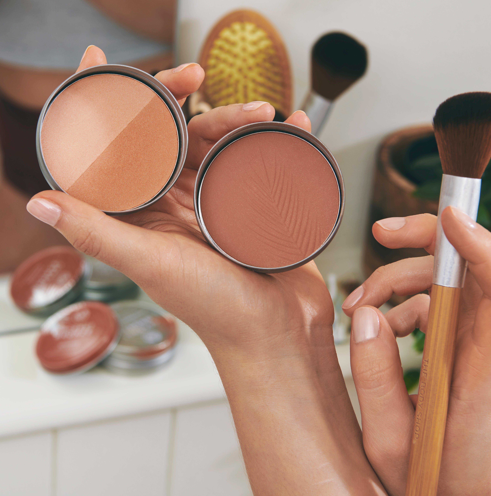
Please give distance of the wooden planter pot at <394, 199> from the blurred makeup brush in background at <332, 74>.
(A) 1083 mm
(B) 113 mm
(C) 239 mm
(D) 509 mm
B
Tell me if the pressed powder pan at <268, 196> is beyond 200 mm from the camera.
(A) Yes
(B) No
A
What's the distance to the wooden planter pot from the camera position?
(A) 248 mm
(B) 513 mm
B
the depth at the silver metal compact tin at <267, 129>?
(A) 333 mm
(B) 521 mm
A
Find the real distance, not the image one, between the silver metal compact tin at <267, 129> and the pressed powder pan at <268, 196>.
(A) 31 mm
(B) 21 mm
A
